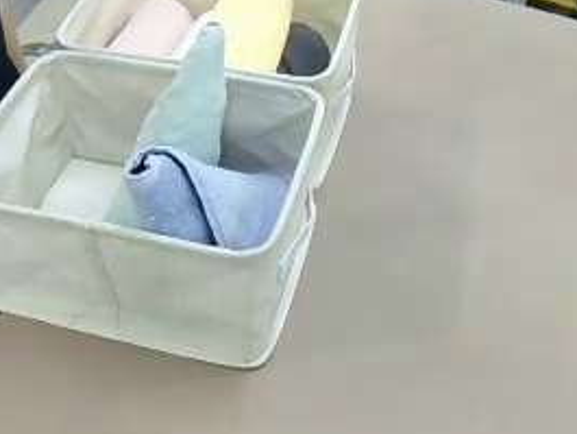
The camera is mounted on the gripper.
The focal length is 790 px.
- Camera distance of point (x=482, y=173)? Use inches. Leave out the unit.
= 34
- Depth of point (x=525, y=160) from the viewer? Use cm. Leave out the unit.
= 88
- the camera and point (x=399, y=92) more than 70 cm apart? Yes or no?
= yes
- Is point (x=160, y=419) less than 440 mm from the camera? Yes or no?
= no
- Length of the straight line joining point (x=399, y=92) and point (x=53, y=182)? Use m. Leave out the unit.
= 0.42
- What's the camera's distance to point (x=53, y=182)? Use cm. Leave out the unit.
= 79
